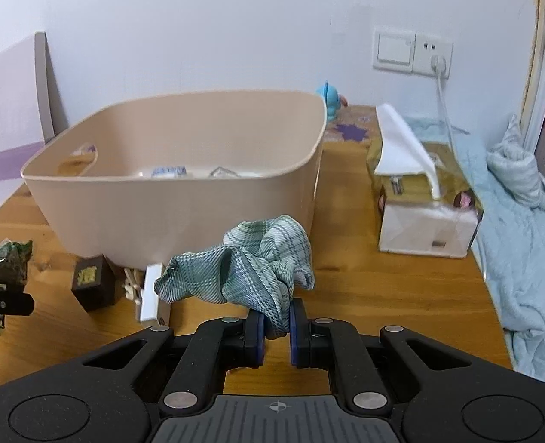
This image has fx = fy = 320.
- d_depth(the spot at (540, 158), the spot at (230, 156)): 14.2cm
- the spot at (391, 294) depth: 26.1cm
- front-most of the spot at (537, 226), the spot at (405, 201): the spot at (405, 201)
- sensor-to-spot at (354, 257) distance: 29.9cm
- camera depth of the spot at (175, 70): 63.4cm
